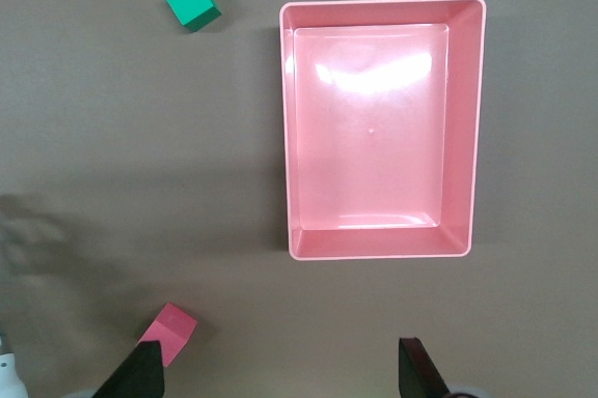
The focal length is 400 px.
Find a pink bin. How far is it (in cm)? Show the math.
Pixel: (383, 249)
Endpoints: (382, 0), (389, 257)
Size in the image = √((389 − 382)² + (257 − 0)²) = 257 px
Actual size ≈ 32.4 cm
Distance = focal length × actual size ÷ size in the image = 400 × 32.4 ÷ 257 = 50.4 cm
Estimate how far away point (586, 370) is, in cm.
68.4
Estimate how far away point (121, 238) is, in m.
0.64
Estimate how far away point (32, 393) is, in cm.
71.4
